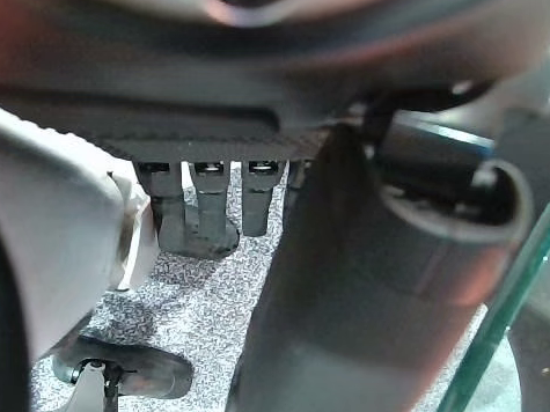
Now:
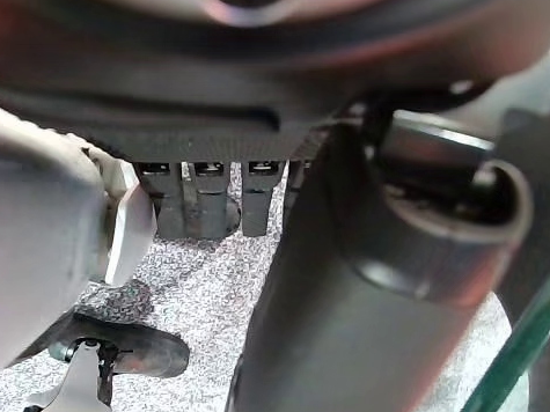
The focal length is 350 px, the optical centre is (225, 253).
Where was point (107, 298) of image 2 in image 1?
[111, 319]
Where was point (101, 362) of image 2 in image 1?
[106, 383]
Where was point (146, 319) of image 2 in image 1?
[150, 340]
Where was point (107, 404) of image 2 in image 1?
out of view
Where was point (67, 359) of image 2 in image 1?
[73, 380]
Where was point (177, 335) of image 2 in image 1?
[180, 355]
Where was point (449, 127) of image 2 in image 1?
moved
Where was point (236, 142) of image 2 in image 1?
on the gripper
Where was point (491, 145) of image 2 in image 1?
on the gripper
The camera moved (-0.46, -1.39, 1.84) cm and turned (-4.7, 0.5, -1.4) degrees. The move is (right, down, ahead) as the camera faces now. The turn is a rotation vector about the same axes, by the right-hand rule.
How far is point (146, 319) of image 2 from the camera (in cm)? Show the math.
In image 1: (150, 340)
Lens distortion: small
Without the rotation = (150, 340) rotated by (4.7, -0.5, 1.4) degrees = (146, 308)
Parallax in y = 308 - 319 = -11 px
Pixels from centre = 308 - 253 = 55 px
Depth = (focal length * move down - pixels from centre * move ahead) / parallax = (350 * (-1.39) - 55 * 1.84) / (-11) = (-486.5 - 101.2) / (-11) = -587.7 / (-11) = 53.4 cm
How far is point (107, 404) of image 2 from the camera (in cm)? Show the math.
In image 1: out of view, so can't triangulate
Depth by eye ≈ 38.4 cm
